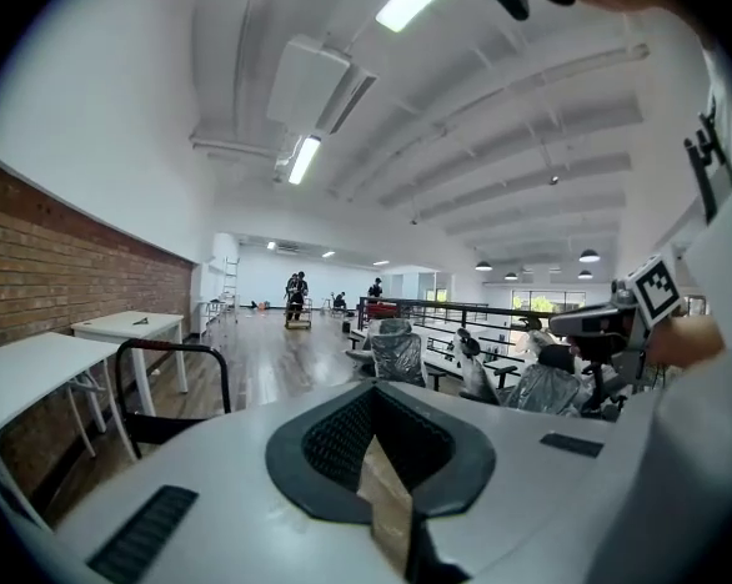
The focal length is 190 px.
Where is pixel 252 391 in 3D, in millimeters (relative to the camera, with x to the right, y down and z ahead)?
(-1163, 1019, 1649)

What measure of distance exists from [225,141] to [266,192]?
184.2cm

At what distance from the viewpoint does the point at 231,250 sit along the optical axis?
5000 millimetres

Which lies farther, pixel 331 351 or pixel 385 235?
pixel 385 235

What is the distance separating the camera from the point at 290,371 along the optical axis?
228.3 cm

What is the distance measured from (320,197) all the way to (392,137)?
2203 mm

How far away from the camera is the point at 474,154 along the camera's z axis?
2.480 meters

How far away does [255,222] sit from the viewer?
3370 millimetres

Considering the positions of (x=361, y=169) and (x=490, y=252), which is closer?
(x=361, y=169)

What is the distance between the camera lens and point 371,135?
2.358m

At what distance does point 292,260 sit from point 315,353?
375.0 cm

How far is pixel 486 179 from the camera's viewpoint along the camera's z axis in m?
3.204

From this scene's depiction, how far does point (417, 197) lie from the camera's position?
170.34 inches

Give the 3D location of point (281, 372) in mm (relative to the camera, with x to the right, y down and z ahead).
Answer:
(-1083, 1033, 2207)

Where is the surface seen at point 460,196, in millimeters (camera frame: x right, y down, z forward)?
(2301, -2352, 4059)

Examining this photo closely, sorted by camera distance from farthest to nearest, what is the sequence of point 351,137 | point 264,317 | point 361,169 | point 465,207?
point 264,317 → point 465,207 → point 361,169 → point 351,137

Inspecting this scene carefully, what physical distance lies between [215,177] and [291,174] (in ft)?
5.580

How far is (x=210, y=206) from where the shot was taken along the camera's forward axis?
109.63 inches

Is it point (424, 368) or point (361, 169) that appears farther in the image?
point (361, 169)

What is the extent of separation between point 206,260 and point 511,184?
6320mm

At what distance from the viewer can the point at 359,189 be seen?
12.423 ft

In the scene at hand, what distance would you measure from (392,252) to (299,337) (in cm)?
318.9

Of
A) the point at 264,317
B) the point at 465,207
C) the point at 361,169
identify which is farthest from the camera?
the point at 264,317
